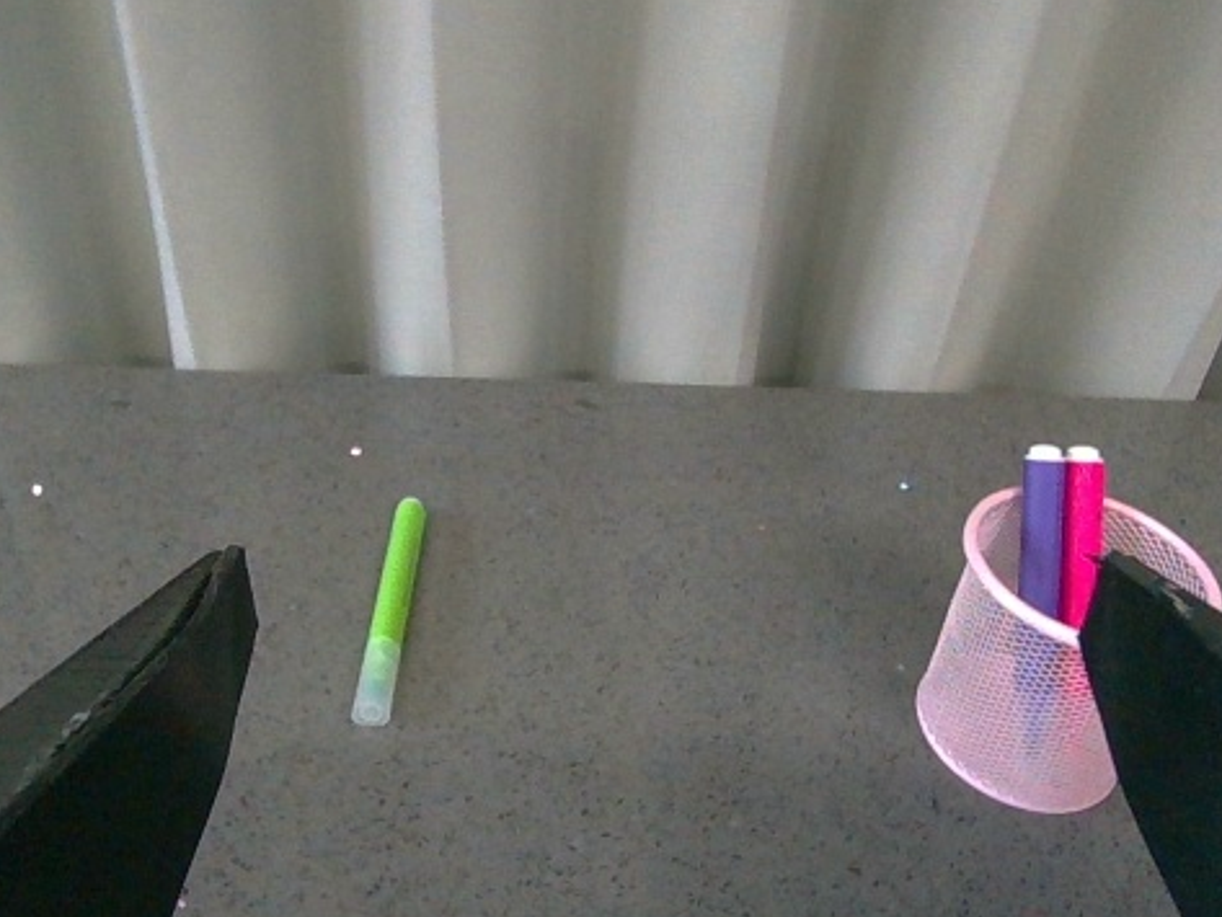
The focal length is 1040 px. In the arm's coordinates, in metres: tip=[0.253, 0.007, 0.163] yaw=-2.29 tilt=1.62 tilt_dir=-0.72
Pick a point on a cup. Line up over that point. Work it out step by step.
Cup: at (1032, 701)
Going straight down, the gripper lands: below the image
Gap right in the image ≈ 0.166 m
Gap up in the image ≈ 0.196 m
Image right, in the arm's axes = (cos(yaw), sin(yaw)) = (cos(-2.29), sin(-2.29)) = (-0.659, -0.752)
Image up, in the arm's axes = (-sin(yaw), cos(yaw)) = (0.752, -0.659)
Move = gap right × image right + gap up × image up = 0.166 × (-0.659, -0.752) + 0.196 × (0.752, -0.659) = (0.038, -0.254) m
New position = tip + move = (0.253, 0.007) + (0.038, -0.254) = (0.291, -0.247) m
Length of the move = √(0.038² + (-0.254)²) = 0.257 m
Lined up before the move (within 0.02 m)? 0.257 ≥ 0.02, so no
